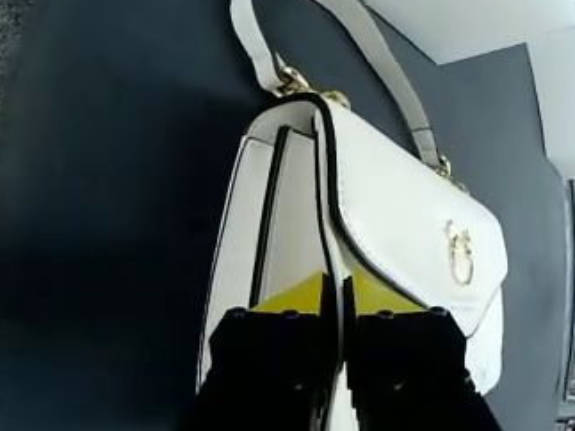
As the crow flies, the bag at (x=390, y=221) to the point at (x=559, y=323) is 102.2 centimetres.
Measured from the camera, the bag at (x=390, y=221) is 12.8 centimetres away.
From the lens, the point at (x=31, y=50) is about 10.3 centimetres away.
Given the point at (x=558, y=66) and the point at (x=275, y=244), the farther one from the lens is the point at (x=558, y=66).
